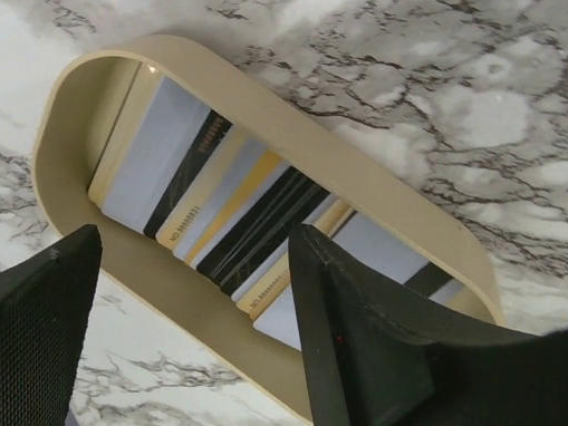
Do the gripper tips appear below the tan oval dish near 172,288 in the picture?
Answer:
No.
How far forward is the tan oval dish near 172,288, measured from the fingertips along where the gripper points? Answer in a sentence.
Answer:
To be level with the tan oval dish near 172,288, the gripper must still advance 19 millimeters.
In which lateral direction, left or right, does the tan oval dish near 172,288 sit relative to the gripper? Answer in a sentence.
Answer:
Horizontally, the tan oval dish near 172,288 is offset from the gripper to the left.
